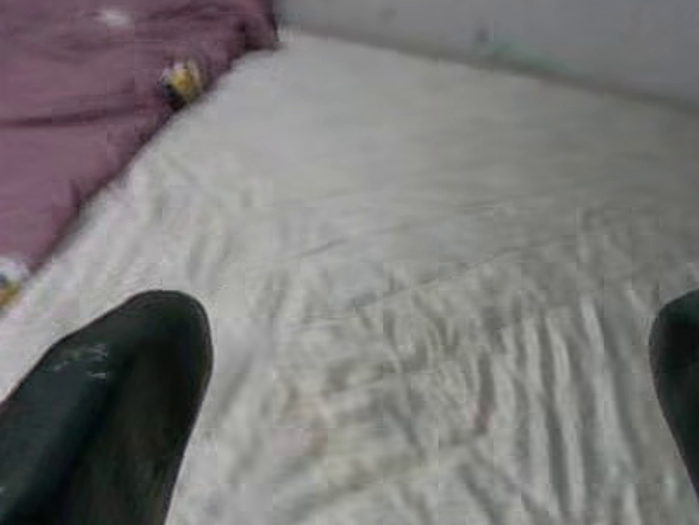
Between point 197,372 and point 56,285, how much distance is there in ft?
1.986

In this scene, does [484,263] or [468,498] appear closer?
[468,498]

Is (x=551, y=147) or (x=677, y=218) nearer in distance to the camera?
(x=677, y=218)

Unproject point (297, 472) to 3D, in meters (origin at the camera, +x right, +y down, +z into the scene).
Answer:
(-0.038, 0.155, 0.509)

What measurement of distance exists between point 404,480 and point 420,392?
9.6cm

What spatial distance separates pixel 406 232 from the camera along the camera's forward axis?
80.3 cm

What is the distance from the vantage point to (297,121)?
3.316 feet

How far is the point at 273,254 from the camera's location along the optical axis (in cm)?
73.6

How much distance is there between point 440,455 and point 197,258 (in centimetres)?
32.5

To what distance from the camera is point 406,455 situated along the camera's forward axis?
1.752ft

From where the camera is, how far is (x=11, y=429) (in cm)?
6.5

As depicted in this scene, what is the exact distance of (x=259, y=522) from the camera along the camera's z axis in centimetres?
47.2

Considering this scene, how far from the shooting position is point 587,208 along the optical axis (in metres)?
0.909

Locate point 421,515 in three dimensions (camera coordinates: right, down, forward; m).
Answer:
(0.052, 0.181, 0.488)

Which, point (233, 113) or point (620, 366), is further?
point (233, 113)

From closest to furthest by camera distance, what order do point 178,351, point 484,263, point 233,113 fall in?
point 178,351
point 484,263
point 233,113

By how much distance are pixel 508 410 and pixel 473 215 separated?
32.9 cm

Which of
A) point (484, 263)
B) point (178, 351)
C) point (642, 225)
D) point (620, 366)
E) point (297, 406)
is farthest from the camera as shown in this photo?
point (642, 225)

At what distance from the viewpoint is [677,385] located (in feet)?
0.306

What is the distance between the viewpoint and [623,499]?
519mm

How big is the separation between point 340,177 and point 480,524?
512 millimetres

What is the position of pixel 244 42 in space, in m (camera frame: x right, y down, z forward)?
(-0.175, -0.367, 1.190)

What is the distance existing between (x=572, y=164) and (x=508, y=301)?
1.273ft
